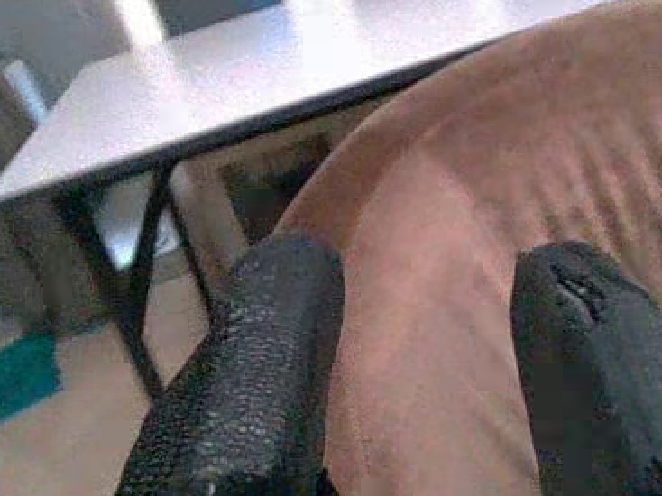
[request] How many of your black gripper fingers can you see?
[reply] I can see two black gripper fingers.
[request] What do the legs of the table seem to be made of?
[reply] They seem to be made of dark-painted metal.
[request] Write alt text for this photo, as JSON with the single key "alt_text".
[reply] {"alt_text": "Black gripper fingers in front of a large, wrinkled brown surface, with a white-topped table behind it."}
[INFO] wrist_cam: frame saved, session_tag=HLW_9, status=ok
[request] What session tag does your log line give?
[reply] The session tag is HLW_9.
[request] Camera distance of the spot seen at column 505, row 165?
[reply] 0.617m
